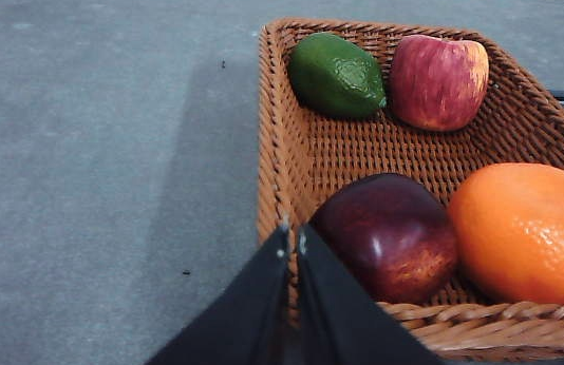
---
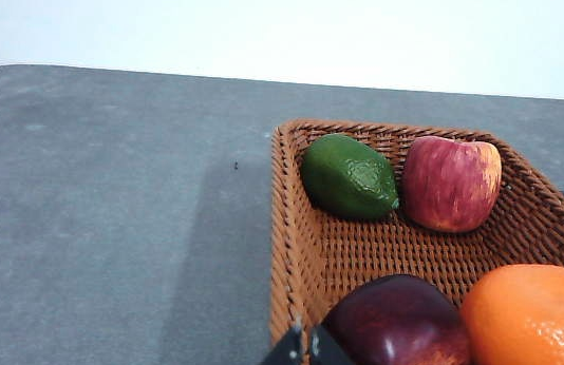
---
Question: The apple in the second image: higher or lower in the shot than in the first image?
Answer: lower

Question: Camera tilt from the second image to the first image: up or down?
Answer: down

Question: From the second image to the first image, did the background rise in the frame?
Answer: yes

